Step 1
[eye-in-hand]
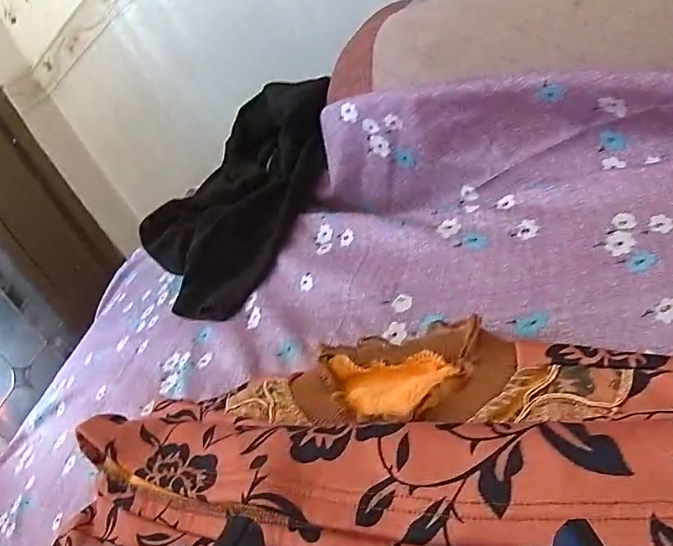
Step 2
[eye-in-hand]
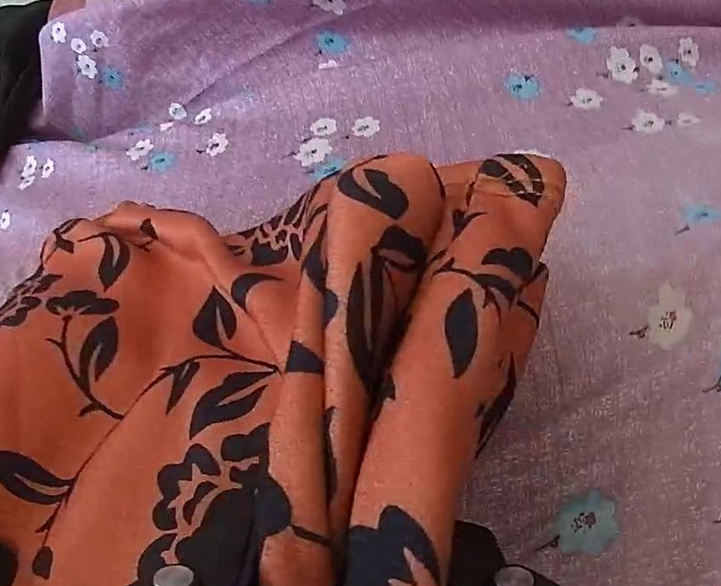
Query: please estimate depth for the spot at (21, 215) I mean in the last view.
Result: approximately 37.9 cm
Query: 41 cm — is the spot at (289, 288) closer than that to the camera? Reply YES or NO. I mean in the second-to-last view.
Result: NO
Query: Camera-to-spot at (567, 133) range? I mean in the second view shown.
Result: approximately 28.1 cm
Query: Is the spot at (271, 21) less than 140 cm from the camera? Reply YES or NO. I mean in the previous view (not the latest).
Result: YES
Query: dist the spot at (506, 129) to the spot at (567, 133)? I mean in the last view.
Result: approximately 3.7 cm
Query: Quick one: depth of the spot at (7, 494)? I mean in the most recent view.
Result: approximately 12.8 cm
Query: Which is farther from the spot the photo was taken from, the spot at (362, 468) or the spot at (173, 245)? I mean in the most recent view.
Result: the spot at (173, 245)
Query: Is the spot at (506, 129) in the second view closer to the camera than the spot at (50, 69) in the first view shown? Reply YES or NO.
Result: YES
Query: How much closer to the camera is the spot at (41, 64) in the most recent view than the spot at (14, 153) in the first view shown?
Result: 63.6 cm
